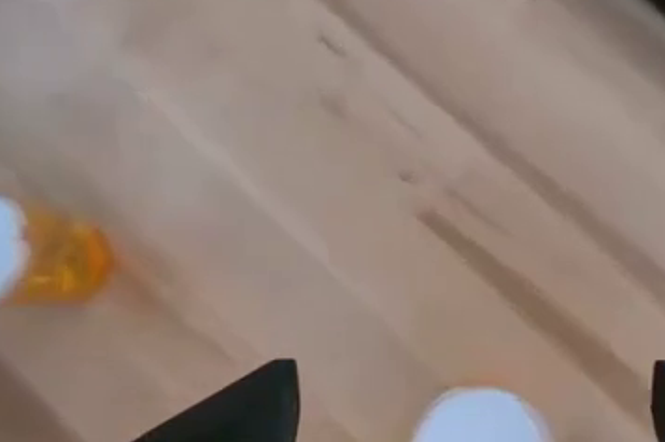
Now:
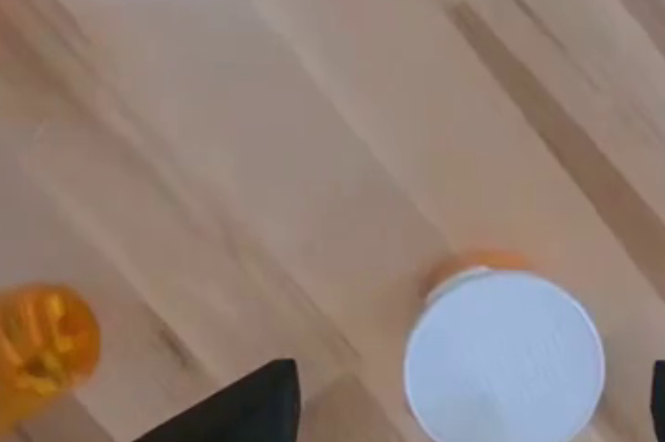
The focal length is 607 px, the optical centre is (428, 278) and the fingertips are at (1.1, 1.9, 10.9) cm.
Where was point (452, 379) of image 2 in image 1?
out of view
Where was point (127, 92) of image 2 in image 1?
[207, 303]
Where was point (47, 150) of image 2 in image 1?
[152, 349]
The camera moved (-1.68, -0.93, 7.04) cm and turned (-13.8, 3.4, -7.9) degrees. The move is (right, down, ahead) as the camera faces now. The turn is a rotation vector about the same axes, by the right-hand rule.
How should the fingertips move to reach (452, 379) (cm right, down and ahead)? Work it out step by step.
Same point in image 1: out of view, so can't triangulate
Depth ~ 13.3 cm
Right of the camera = (x - centre x) * depth / focal length = (452 - 428) * 13.3 / 607 = 0.5 cm
Down from the camera = (y - centre y) * depth / focal length = (379 - 278) * 13.3 / 607 = 2.2 cm
Offset = (right, down, depth) - fingertips = (0.5, 2.2, 13.3) - (1.1, 1.9, 10.9) = (-0.6, 0.3, 2.4) cm
Between the fingers? no
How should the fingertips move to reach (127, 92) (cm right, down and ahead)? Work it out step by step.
Same point in image 1: (207, 303)
Lens distortion: small
Without the rotation = (207, 303) rotated by (13.8, -3.4, 7.9) degrees = (168, 119)
Disparity in x = 168 - 127 = 41 px
Pixels from centre = 168 - 428 = -260 px
Depth = (focal length * move right - pixels from centre * move ahead) / disparity = (607 * (-1.68) - (-260) * 7.04) / 41 = (-1019.76 - (-1830.4)) / 41 = 810.64 / 41 = 19.8 cm
Right of the camera = (x - centre x) * depth / focal length = (127 - 428) * 19.8 / 607 = -9.8 cm
Down from the camera = (y - centre y) * depth / focal length = (92 - 278) * 19.8 / 607 = -6.1 cm
Offset = (right, down, depth) - fingertips = (-9.8, -6.1, 19.8) - (1.1, 1.9, 10.9) = (-10.9, -8.0, 8.9) cm
Between the fingers? no
